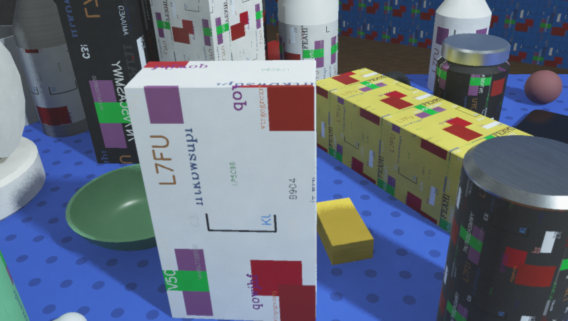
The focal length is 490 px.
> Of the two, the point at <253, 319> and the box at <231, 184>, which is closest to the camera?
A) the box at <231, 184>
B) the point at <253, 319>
A
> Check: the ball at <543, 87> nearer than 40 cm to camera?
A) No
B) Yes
A
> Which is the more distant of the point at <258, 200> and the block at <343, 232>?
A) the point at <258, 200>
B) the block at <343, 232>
B
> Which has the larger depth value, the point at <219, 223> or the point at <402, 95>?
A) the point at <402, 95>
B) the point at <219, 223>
A
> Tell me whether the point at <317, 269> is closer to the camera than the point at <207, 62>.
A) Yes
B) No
B
